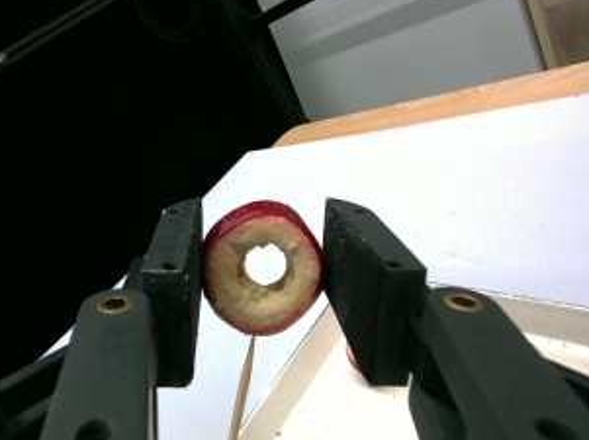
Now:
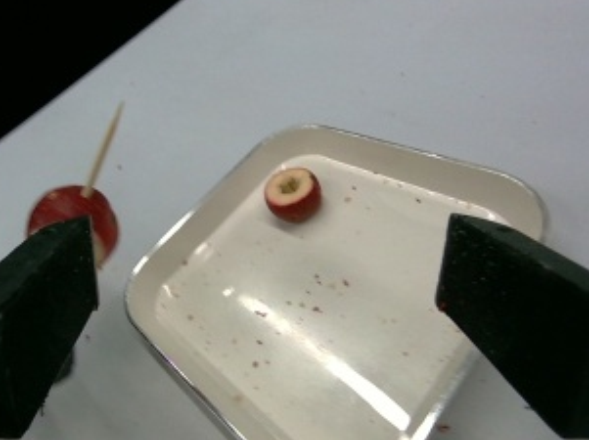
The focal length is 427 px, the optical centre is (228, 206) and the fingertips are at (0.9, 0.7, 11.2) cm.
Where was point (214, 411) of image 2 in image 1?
out of view
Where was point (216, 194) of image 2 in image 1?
[300, 354]
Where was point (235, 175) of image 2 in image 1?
[315, 333]
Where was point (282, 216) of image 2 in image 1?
[366, 375]
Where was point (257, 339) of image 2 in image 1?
out of view
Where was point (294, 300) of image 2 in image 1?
out of view
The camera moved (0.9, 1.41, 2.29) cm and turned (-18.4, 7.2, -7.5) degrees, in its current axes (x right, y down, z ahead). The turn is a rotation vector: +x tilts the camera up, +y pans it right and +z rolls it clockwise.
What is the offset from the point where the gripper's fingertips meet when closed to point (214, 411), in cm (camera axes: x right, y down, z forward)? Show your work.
Same point in image 1: out of view, so can't triangulate
Estimated depth ≈ 16.0 cm
Right of the camera = (x − centre x) × depth ÷ focal length = (214 − 228) × 16.0 ÷ 427 = -0.5 cm
Down from the camera = (y − centre y) × depth ÷ focal length = (411 − 206) × 16.0 ÷ 427 = 7.7 cm
From the fingertips = (right, down, depth) − fingertips = (-0.5, 7.7, 16.0) − (0.9, 0.7, 11.2) = (-1.4, 7.0, 4.8) cm
Between the fingers? no
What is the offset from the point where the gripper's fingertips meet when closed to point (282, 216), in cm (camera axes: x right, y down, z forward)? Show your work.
Same point in image 1: (366, 375)
Lens distortion: small, but the shift is too small to rely on once the turn is undone
Estimated depth ≈ 21.8 cm
Right of the camera = (x − centre x) × depth ÷ focal length = (282 − 228) × 21.8 ÷ 427 = 2.8 cm
Down from the camera = (y − centre y) × depth ÷ focal length = (216 − 206) × 21.8 ÷ 427 = 0.5 cm
From the fingertips = (right, down, depth) − fingertips = (2.8, 0.5, 21.8) − (0.9, 0.7, 11.2) = (1.9, -0.2, 10.6) cm
Between the fingers? no
